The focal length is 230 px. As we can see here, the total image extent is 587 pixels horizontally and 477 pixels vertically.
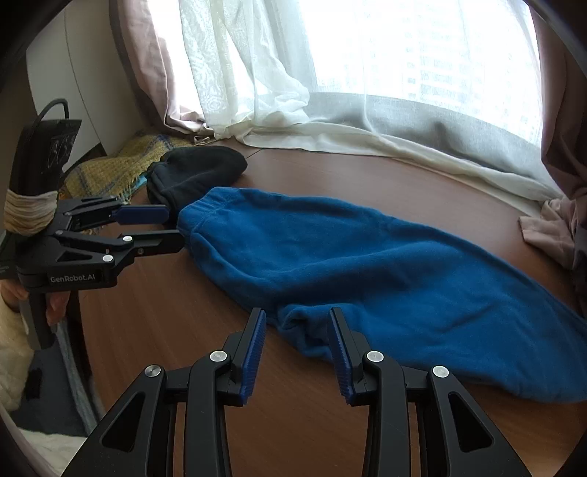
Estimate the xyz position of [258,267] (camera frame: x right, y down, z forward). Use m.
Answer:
(-0.042, 0.018, 0.246)

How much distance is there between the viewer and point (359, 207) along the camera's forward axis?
26.4 cm

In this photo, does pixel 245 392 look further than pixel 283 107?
No

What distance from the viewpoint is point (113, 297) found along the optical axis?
29.5 centimetres

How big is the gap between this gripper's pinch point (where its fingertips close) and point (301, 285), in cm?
7.8

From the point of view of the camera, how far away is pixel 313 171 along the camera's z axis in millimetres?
408

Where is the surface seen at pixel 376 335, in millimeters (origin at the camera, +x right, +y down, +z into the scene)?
(70, 74, 179)

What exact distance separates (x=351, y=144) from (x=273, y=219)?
0.293 m

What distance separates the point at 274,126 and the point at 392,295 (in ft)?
1.777

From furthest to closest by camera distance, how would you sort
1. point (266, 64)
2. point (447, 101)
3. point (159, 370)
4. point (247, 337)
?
point (266, 64), point (447, 101), point (247, 337), point (159, 370)

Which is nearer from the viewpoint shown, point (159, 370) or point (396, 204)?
point (159, 370)

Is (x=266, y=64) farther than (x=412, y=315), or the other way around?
(x=266, y=64)

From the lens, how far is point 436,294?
19.6 centimetres

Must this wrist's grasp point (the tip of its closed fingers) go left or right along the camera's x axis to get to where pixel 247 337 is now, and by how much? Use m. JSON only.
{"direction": "left", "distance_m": 0.021}

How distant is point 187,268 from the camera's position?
0.302 metres

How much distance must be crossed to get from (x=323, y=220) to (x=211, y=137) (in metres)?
0.652

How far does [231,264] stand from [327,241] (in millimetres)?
110

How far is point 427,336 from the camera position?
0.557ft

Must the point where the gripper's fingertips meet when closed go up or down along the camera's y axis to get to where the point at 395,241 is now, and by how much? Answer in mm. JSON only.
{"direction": "up", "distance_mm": 47}

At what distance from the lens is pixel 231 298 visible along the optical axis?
0.255m

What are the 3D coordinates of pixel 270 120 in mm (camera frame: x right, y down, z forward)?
(-68, -350, 532)

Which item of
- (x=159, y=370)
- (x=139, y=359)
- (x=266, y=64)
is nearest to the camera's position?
(x=159, y=370)

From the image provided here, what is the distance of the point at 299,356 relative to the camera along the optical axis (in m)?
0.200

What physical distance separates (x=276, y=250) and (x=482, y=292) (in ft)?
0.815

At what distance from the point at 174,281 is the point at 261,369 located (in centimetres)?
18.3

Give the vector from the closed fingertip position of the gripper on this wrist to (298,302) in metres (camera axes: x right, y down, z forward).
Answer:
(0.001, 0.012, 0.080)

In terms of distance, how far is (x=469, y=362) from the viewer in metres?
0.144
